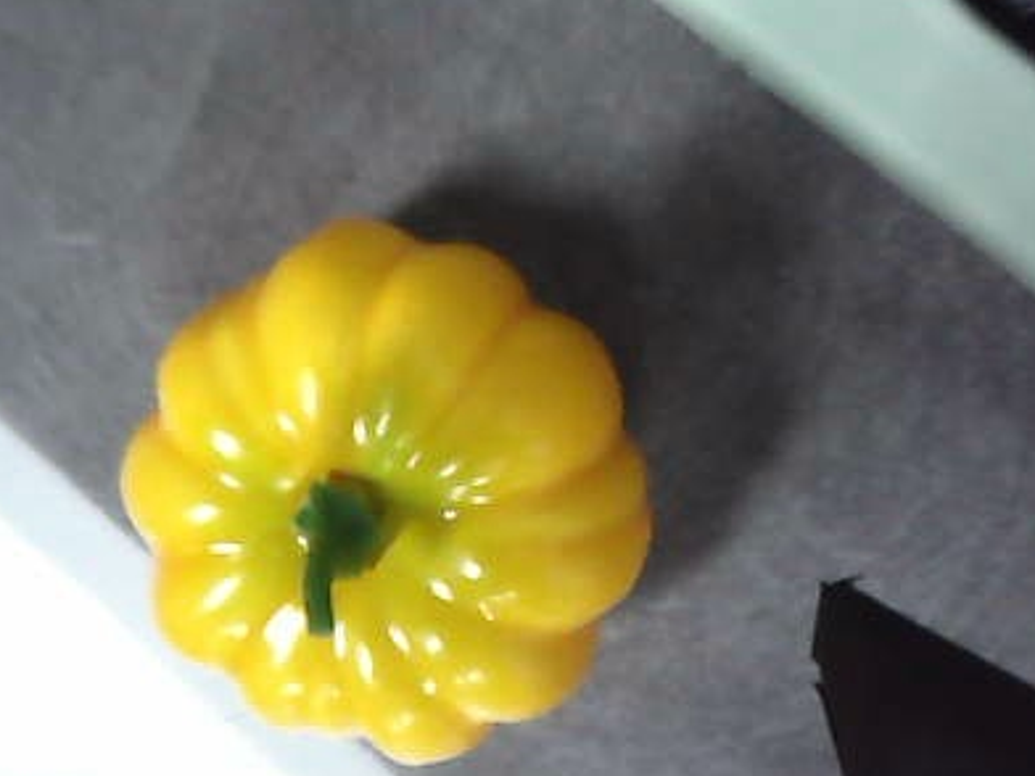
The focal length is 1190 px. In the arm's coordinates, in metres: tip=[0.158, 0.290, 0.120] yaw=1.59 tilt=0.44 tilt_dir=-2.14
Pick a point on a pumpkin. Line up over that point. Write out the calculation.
Pumpkin: pixel (384, 489)
Spot straight below the gripper: (497, 516)
Gap right in the image ≈ -0.016 m
Gap up in the image ≈ 0.002 m
Image right, in the arm's axes = (cos(yaw), sin(yaw)) = (cos(1.59), sin(1.59)) = (-0.019, 1.000)
Image up, in the arm's axes = (-sin(yaw), cos(yaw)) = (-1.000, -0.019)
Move = gap right · image right + gap up · image up = -0.016 · (-0.019, 1.000) + 0.002 · (-1.000, -0.019) = (-0.002, -0.016) m
Target = tip + move = (0.158, 0.290) + (-0.002, -0.016) = (0.156, 0.274) m
Distance to move = √((-0.002)² + (-0.016)²) = 0.016 m
Lined up before moving (within 0.02 m)? 0.016 < 0.02, so yes
